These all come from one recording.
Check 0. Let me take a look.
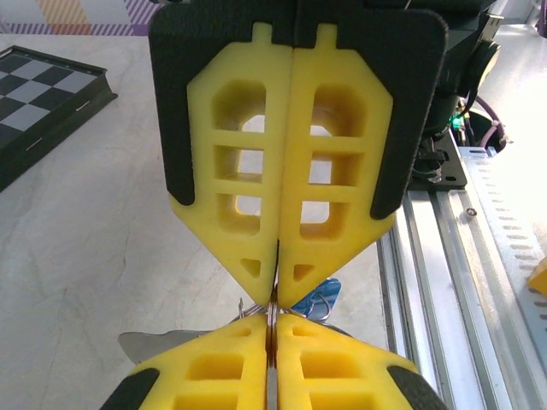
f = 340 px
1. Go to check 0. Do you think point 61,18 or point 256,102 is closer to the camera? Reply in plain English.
Of point 61,18 and point 256,102, the camera is closer to point 256,102.
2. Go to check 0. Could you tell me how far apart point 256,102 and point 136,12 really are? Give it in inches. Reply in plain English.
The actual distance between point 256,102 and point 136,12 is close to 28.0 inches.
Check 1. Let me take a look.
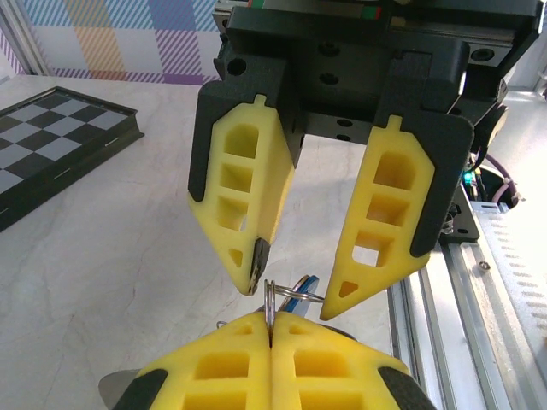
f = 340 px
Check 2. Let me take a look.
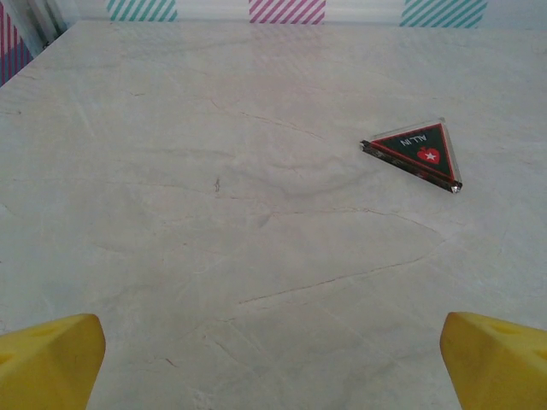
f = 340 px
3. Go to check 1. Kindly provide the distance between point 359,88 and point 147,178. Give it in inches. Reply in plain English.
Between point 359,88 and point 147,178, the distance is 14.7 inches.
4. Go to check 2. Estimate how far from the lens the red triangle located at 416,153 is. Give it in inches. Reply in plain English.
Seen from the camera, the red triangle located at 416,153 lies at a depth of 8.8 inches.
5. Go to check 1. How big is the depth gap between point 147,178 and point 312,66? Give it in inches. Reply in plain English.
The depth offset of point 147,178 relative to point 312,66 is 12.8 inches.
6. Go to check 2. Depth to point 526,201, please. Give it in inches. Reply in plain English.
Point 526,201 is at a depth of 8.0 inches.
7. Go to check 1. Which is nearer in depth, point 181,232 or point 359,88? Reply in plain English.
Checking point 181,232 against point 359,88, the one with less depth is point 359,88.
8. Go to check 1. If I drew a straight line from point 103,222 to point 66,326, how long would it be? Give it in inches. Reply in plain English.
A straight line from point 103,222 to point 66,326 would be 5.0 inches long.
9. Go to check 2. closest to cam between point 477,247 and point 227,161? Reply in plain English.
Between point 477,247 and point 227,161, the one closer to the camera is point 477,247.
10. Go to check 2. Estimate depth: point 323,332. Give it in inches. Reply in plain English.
Looking through the camera, point 323,332 is about 6.1 inches away.
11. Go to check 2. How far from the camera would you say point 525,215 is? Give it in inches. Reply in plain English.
The distance from the camera to point 525,215 comes out to 7.8 inches.
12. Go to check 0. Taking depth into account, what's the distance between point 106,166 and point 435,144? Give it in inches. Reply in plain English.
The Euclidean distance from point 106,166 to point 435,144 measures 15.2 inches.
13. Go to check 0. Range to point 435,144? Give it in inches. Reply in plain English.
Along the camera's viewing axis, point 435,144 is 15.3 inches out.
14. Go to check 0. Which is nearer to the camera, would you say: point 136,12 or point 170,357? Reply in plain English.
Between point 136,12 and point 170,357, the one more in the foreground is point 170,357.
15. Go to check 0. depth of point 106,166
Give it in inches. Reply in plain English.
Point 106,166 appears at a camera distance of 15.5 inches.
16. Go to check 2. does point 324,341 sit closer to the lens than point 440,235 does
Yes.
